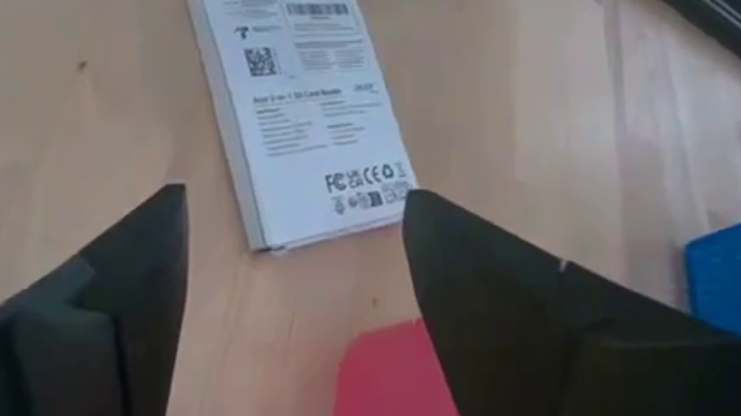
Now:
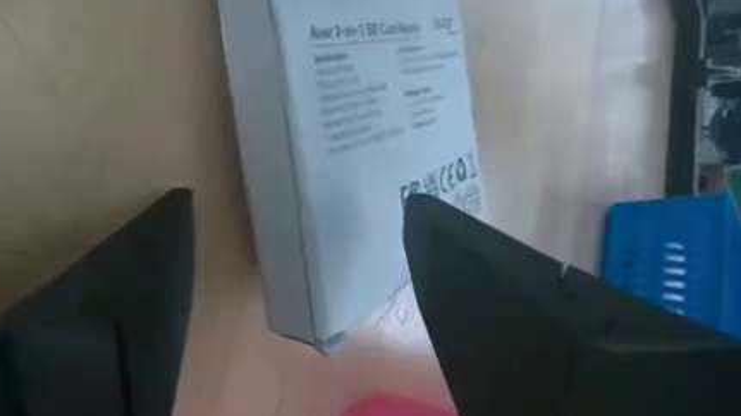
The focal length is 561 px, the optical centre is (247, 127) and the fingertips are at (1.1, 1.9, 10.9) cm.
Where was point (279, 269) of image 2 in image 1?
[248, 216]
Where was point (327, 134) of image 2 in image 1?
[266, 147]
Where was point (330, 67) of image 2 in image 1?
[267, 115]
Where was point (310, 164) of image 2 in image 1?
[254, 162]
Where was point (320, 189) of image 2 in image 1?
[263, 174]
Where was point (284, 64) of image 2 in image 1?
[236, 116]
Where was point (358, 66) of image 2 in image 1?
[288, 114]
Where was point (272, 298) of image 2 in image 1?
[247, 231]
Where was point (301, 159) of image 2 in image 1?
[249, 160]
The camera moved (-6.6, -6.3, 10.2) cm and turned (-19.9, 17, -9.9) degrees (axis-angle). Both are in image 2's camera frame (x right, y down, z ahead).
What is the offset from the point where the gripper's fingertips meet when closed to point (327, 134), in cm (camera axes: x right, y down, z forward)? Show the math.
In image 1: (266, 147)
Lens distortion: small
Without the rotation = (266, 147) rotated by (19.9, -17, 9.9) degrees = (106, -69)
Shift in x = 106 - 327 = -221 px
Pixels from centre = 106 - 247 = -141 px
Depth = (focal length * move right - pixels from centre * move ahead) / shift = (561 * (-6.6) - (-141) * 10.2) / (-221) = (-3702.6 - (-1438.2)) / (-221) = -2264.4 / (-221) = 10.2 cm
Right of the camera = (x - centre x) * depth / focal length = (327 - 247) * 10.2 / 561 = 1.5 cm
Down from the camera = (y - centre y) * depth / focal length = (134 - 127) * 10.2 / 561 = 0.1 cm
Offset = (right, down, depth) - fingertips = (1.5, 0.1, 10.2) - (1.1, 1.9, 10.9) = (0.4, -1.8, -0.7) cm
If I closed now, would that point be between the fingertips? no
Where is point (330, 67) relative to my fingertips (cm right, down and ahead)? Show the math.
In image 1: (267, 115)
Lens distortion: small
Without the rotation = (267, 115) rotated by (19.9, -17, 9.9) degrees = (112, -106)
Shift in x = 112 - 330 = -218 px
Pixels from centre = 112 - 247 = -135 px
Depth = (focal length * move right - pixels from centre * move ahead) / shift = (561 * (-6.6) - (-135) * 10.2) / (-218) = (-3702.6 - (-1377)) / (-218) = -2325.6 / (-218) = 10.7 cm
Right of the camera = (x - centre x) * depth / focal length = (330 - 247) * 10.7 / 561 = 1.6 cm
Down from the camera = (y - centre y) * depth / focal length = (67 - 127) * 10.7 / 561 = -1.1 cm
Offset = (right, down, depth) - fingertips = (1.6, -1.1, 10.7) - (1.1, 1.9, 10.9) = (0.5, -3.0, -0.2) cm
If I closed now, would that point be between the fingertips? no
